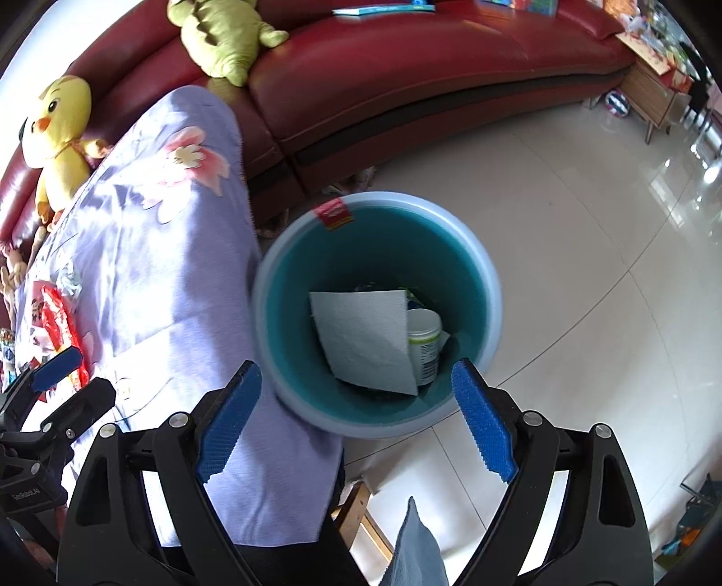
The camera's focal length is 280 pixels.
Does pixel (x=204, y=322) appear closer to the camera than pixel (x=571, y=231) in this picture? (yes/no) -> Yes.
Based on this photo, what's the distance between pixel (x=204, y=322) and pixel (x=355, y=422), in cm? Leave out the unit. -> 14.7
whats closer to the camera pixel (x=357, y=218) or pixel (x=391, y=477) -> pixel (x=357, y=218)
